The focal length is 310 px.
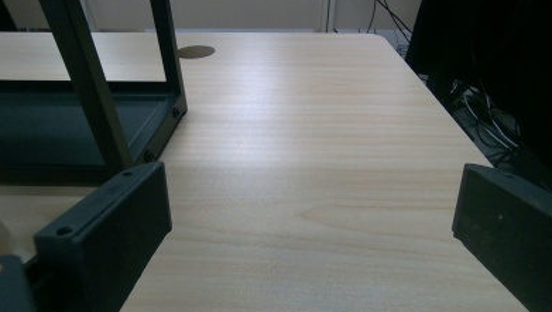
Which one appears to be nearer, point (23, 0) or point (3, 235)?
point (3, 235)

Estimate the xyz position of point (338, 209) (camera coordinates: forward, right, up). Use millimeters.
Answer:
(126, 25, -22)

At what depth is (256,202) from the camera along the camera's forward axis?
12.9 cm

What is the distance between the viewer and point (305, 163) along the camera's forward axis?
0.15 meters

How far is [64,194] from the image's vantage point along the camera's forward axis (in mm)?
134

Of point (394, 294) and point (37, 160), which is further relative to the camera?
point (37, 160)

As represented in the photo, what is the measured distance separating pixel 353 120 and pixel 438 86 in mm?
514

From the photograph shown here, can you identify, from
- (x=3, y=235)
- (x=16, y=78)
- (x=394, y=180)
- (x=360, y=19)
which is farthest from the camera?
(x=360, y=19)

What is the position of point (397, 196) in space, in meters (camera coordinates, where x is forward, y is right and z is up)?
(0.131, 0.052, -0.018)

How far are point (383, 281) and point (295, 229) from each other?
35 mm

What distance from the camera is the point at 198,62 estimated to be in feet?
0.81

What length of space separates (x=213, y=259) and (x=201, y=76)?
0.508 ft

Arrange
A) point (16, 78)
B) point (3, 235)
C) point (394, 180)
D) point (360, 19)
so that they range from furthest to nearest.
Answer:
point (360, 19), point (16, 78), point (394, 180), point (3, 235)

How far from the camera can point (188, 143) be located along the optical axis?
0.16m

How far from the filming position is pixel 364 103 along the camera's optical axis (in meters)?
0.20

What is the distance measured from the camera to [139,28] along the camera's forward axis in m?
0.86

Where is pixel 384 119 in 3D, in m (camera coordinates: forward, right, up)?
(0.180, 0.064, 0.022)

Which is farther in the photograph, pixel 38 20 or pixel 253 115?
pixel 38 20

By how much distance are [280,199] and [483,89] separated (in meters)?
0.61

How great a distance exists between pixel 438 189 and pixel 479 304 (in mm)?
51

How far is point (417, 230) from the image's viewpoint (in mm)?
117

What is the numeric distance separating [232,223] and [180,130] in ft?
0.25

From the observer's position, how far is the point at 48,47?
27.8cm
